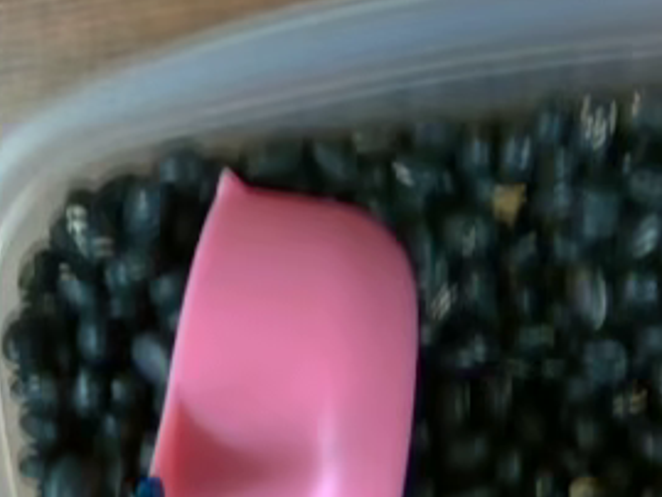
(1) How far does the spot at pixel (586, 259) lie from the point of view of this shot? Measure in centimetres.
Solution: 15.3 centimeters.
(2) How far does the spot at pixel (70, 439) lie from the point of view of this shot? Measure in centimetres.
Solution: 14.1 centimeters.
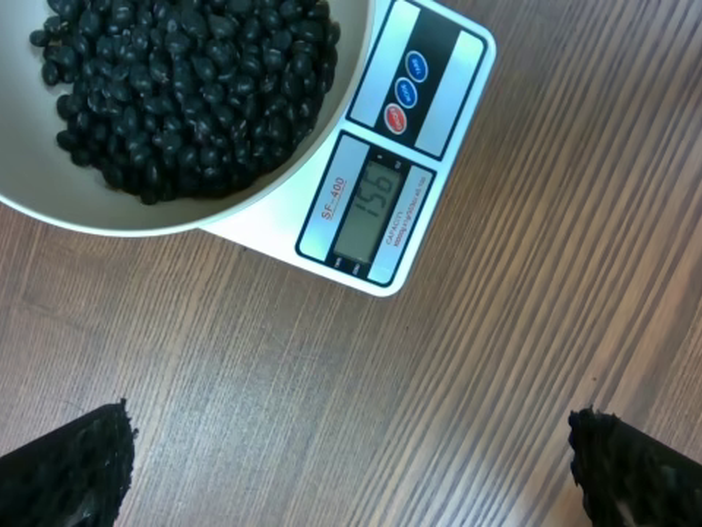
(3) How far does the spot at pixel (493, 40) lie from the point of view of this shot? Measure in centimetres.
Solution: 26.1 centimeters.
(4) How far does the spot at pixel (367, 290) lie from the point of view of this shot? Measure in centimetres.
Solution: 26.0 centimeters.
